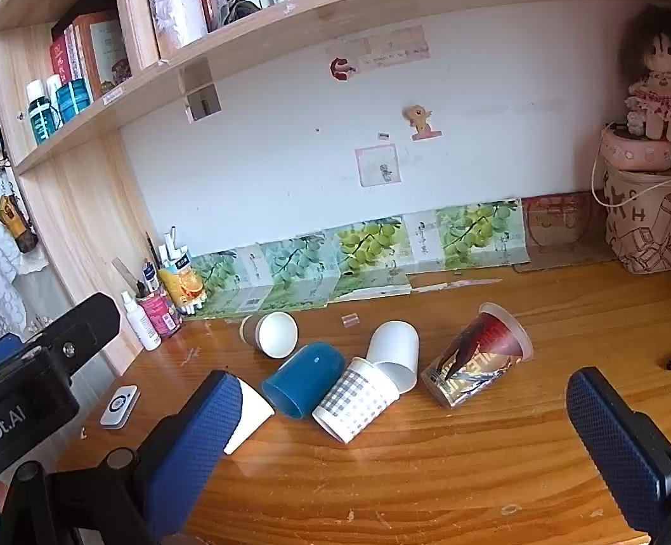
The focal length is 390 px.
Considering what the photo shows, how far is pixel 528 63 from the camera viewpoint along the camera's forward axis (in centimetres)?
50.1

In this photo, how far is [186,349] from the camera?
28.57 inches

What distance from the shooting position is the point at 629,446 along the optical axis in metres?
0.063

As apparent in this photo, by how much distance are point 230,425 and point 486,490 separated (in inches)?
12.30

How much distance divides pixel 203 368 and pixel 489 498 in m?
0.508

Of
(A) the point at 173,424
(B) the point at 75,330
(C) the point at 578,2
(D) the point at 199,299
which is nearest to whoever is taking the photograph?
(A) the point at 173,424

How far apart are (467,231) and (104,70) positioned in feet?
2.459

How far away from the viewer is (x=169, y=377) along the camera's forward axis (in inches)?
25.72

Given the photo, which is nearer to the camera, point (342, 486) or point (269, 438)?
point (342, 486)

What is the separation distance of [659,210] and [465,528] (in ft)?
1.644

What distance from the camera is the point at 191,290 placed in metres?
0.819

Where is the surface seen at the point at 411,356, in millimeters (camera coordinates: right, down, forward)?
(90, 102, 457)

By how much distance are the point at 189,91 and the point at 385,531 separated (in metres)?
0.733

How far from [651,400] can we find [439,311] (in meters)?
0.341

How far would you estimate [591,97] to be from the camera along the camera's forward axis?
0.493m

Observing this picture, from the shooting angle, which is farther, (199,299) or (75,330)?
(199,299)

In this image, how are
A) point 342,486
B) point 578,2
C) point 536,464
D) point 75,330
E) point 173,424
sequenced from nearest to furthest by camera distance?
point 173,424 → point 75,330 → point 536,464 → point 342,486 → point 578,2

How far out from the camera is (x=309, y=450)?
431 mm

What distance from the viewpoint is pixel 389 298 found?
0.663 m

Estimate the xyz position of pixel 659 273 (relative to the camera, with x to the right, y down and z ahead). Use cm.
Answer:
(50.8, 0.6, 46.6)

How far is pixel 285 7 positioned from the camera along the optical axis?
299 millimetres

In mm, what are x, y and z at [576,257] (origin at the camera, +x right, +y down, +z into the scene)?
(407, -23, 576)
